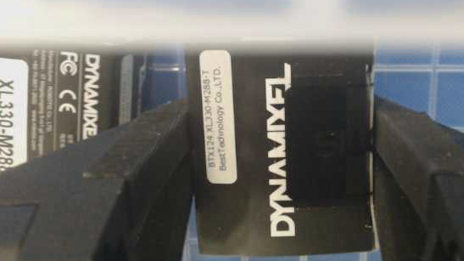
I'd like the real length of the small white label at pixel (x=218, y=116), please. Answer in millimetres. Approx. 33mm.
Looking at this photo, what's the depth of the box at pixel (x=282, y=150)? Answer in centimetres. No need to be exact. Approx. 14cm.
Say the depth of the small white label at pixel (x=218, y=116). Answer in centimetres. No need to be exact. Approx. 13cm.
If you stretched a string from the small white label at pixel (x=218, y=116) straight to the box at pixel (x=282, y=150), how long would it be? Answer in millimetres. Approx. 18mm.
